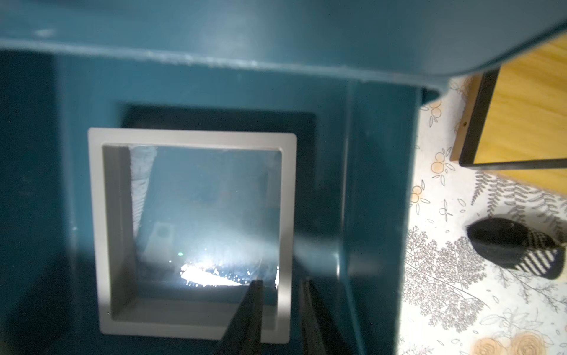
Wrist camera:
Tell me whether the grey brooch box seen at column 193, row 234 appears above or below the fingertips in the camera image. above
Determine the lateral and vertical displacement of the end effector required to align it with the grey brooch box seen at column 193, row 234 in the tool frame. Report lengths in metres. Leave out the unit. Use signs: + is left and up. [+0.056, +0.002]
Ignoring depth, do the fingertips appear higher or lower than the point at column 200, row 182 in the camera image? lower
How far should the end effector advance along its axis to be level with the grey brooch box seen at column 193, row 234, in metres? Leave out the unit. 0.034
